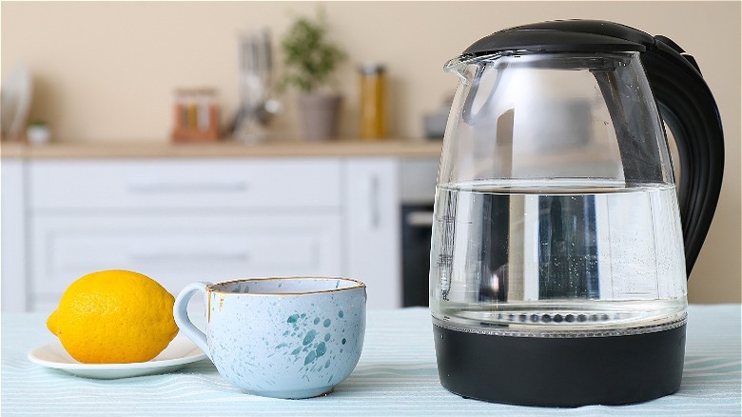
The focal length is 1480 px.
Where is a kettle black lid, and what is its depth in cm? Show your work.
Position in the image: (564, 37)
Edges: (463, 52), (650, 35)
Apparent size = √((650 - 463)² + (52 - 35)²) = 188 px
Actual size ≈ 11.6 cm
Distance from the camera = focal length · actual size / apparent size = 1480 · 11.6 / 188 = 91.3 cm
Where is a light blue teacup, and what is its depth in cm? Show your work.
Position in the image: (280, 332)
Edges: (175, 321), (361, 336)
Apparent size = √((361 - 175)² + (336 - 321)²) = 187 px
Actual size ≈ 11.5 cm
Distance from the camera = focal length · actual size / apparent size = 1480 · 11.5 / 187 = 91.0 cm
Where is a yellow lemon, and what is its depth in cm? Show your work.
Position in the image: (114, 318)
Edges: (47, 321), (172, 315)
Apparent size = √((172 - 47)² + (321 - 315)²) = 125 px
Actual size ≈ 8.4 cm
Distance from the camera = focal length · actual size / apparent size = 1480 · 8.4 / 125 = 99.5 cm
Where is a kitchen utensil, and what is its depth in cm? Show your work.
Position in the image: (570, 214)
Edges: (541, 403), (598, 23)
Apparent size = √((598 - 541)² + (403 - 23)²) = 384 px
Actual size ≈ 24.4 cm
Distance from the camera = focal length · actual size / apparent size = 1480 · 24.4 / 384 = 94.0 cm
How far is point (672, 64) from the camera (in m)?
0.983
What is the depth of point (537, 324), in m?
0.918
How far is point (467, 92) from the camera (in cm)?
98.4
